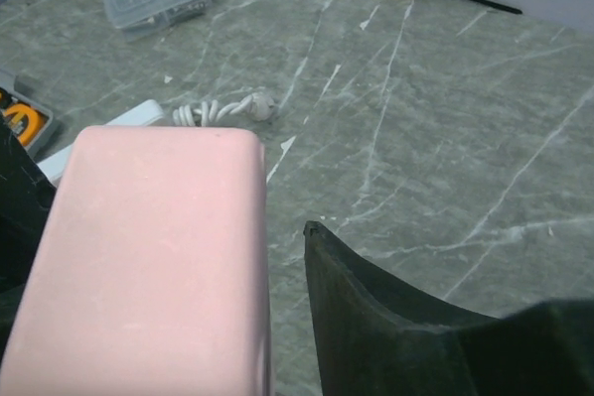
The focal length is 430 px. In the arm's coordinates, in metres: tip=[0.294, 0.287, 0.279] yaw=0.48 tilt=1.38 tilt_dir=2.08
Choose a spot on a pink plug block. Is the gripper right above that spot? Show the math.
Pink plug block: at (139, 338)
Going straight down, the gripper lands at: (286, 341)
Error right in the picture ≈ 0.002 m
Error up in the picture ≈ -0.046 m
Picture right, in the arm's axes = (cos(yaw), sin(yaw)) = (cos(0.48), sin(0.48)) = (0.887, 0.462)
Picture up, in the arm's axes = (-sin(yaw), cos(yaw)) = (-0.462, 0.887)
Move = error right × picture right + error up × picture up = 0.002 × (0.887, 0.462) + (-0.046) × (-0.462, 0.887) = (0.023, -0.040) m
Target = tip + move = (0.294, 0.287) + (0.023, -0.040) = (0.317, 0.247) m
Length of the move = √(0.023² + (-0.040)²) = 0.046 m
Lined up (within 0.02 m)? 0.046 ≥ 0.02, so no
